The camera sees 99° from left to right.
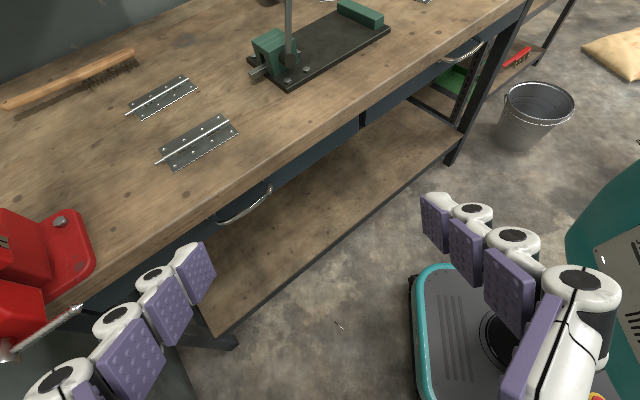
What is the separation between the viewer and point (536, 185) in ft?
4.445

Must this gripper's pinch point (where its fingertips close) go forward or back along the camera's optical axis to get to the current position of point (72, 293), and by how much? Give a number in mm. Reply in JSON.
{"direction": "forward", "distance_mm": 213}

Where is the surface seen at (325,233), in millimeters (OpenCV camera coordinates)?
(22, 131, 1074)

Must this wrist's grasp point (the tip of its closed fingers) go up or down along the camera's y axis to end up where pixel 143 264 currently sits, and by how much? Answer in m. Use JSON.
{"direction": "down", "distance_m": 0.095}

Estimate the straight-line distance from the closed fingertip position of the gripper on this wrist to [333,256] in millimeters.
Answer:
1157

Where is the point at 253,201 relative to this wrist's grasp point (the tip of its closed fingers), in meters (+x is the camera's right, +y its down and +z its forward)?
(-0.122, -0.017, 0.368)

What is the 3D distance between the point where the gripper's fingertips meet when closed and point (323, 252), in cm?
96.0

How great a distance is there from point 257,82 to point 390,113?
98.0 centimetres

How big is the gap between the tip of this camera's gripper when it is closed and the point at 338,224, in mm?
946

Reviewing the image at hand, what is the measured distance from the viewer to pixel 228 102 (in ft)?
1.708

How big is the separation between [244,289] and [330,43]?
2.724ft

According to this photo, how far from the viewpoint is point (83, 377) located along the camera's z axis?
77 mm

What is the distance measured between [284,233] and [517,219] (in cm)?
107.7

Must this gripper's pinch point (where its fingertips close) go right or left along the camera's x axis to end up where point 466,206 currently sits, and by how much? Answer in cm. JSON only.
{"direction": "right", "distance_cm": 6.6}

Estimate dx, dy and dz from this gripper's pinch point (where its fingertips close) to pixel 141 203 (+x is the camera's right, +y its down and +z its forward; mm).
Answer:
(-268, -14, 269)

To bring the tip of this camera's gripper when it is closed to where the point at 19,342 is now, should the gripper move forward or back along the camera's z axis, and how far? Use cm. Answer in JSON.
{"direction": "forward", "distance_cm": 12.9}

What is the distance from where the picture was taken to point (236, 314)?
0.951m

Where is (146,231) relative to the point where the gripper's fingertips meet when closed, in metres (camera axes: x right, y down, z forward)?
(-0.244, 0.025, 0.242)

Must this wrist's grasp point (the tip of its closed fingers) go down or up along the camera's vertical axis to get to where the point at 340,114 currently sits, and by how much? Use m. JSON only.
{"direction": "up", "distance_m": 0.170}

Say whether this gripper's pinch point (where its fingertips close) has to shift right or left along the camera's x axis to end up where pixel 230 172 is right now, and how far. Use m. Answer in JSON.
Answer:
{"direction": "left", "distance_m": 0.137}
